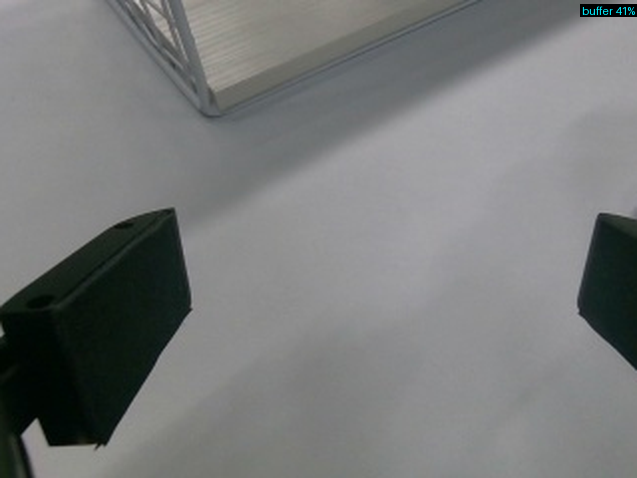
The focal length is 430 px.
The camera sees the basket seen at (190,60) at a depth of 172 mm.
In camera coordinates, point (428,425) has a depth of 122 mm.
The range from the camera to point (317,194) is 170 mm.
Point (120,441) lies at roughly 126 mm from the camera.
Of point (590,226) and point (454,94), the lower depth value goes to point (590,226).
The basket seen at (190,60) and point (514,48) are 160 mm apart.
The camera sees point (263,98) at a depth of 199 mm.
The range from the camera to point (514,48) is 216 mm.
